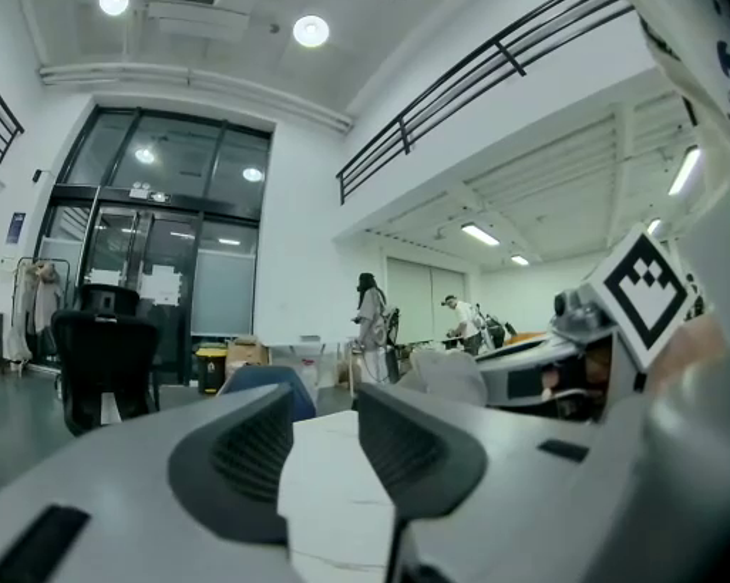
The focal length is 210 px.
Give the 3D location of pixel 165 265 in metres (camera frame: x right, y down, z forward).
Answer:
(-2.641, -0.330, 2.108)

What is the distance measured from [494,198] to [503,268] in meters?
3.243

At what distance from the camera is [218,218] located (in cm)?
259.2

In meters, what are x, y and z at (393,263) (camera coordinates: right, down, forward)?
(0.573, -0.549, 4.281)

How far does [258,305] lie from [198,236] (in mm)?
1340

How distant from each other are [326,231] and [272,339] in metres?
1.891

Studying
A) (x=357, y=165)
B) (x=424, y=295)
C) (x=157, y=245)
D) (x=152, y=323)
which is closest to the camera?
(x=152, y=323)

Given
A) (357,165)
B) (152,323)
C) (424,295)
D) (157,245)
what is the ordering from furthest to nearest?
(424,295) → (357,165) → (157,245) → (152,323)

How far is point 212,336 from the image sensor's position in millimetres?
2474

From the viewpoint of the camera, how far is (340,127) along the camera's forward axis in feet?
11.573

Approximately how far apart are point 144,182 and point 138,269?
52.19 inches

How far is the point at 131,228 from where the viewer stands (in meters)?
1.785

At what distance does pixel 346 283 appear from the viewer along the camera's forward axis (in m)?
3.485

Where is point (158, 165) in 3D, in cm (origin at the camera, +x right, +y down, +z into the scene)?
(-301.3, -190.2, 198.2)

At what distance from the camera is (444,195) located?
8.637 feet

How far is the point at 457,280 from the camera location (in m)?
5.546

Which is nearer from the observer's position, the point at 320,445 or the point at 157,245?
the point at 320,445

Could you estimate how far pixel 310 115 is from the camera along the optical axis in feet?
10.279

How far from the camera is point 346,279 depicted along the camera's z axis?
3.494 meters

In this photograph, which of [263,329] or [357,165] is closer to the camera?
[263,329]

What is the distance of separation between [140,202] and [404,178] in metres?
3.507

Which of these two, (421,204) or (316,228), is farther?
(316,228)

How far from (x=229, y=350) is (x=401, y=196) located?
265.5cm
